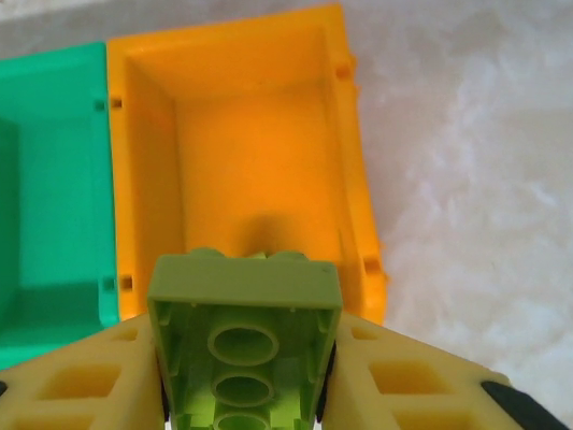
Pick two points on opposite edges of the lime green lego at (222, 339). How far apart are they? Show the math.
Real size ≈ 3.0 cm
Opposite edges: (156, 339), (334, 339)
Size in pixels = 334 - 156 = 178 px
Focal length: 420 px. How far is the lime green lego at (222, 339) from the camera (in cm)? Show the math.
Depth = focal length × real size / size in pixels = 420 × 3.0 / 178 = 7.1 cm
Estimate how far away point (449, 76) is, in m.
0.26
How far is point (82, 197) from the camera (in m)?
0.29
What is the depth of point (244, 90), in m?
0.28
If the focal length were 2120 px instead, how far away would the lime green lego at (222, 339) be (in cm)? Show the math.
Depth = focal length × real size / size in pixels = 2120 × 3.0 / 178 = 35.7 cm
